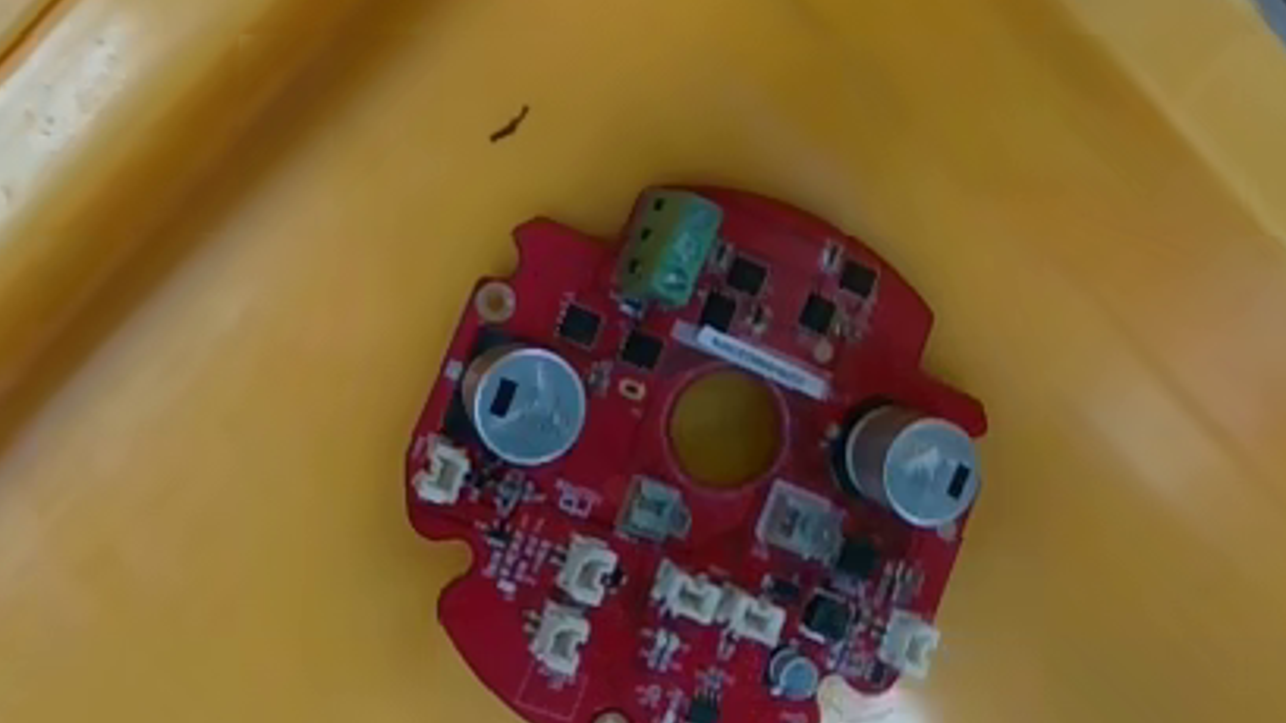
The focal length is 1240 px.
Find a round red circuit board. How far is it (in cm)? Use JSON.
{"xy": [696, 473], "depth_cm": 19.8}
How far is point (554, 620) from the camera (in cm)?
18.8
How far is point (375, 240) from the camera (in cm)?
19.2
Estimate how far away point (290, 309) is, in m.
0.191
